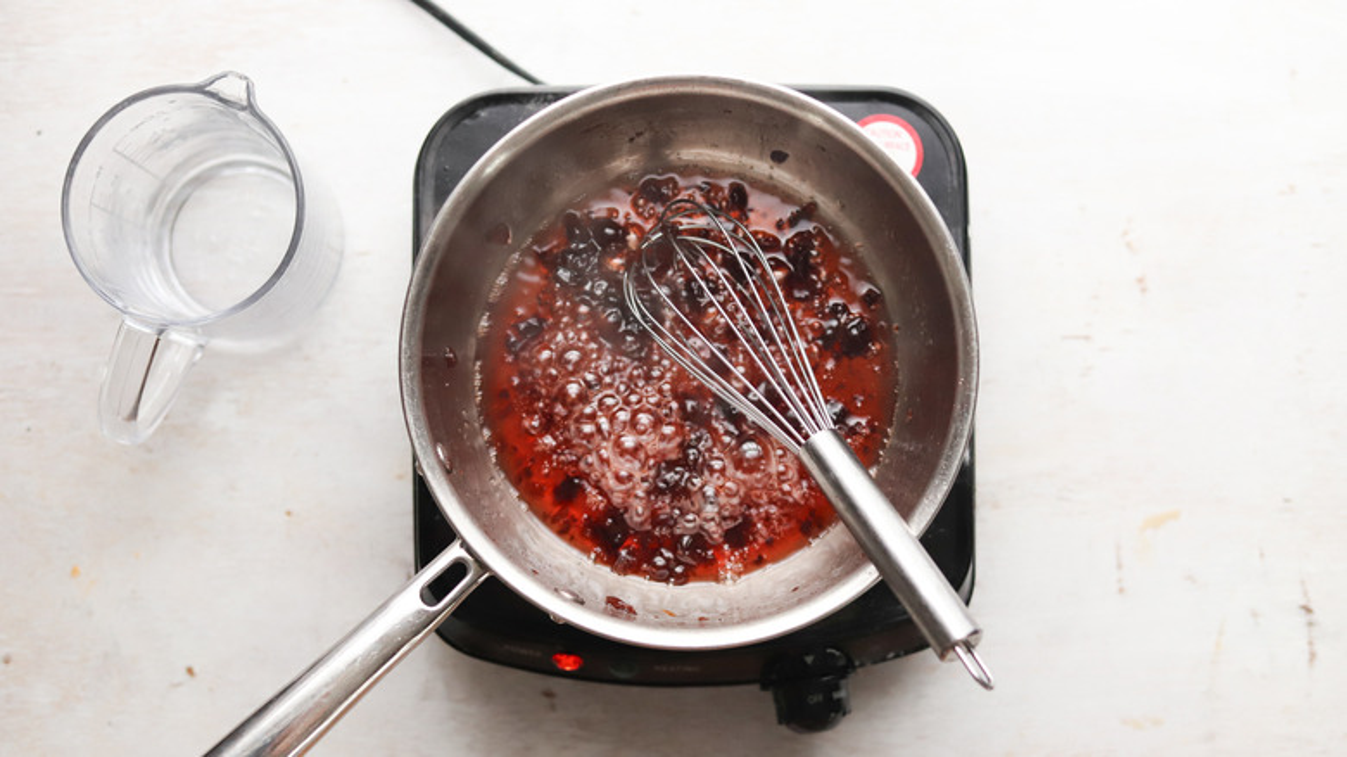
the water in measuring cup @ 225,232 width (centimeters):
7.6
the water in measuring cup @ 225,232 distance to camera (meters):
0.507
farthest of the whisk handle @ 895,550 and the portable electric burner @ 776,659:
portable electric burner
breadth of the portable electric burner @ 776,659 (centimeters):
22.3
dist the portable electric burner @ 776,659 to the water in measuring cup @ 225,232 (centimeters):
30.9
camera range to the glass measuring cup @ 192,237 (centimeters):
50.7
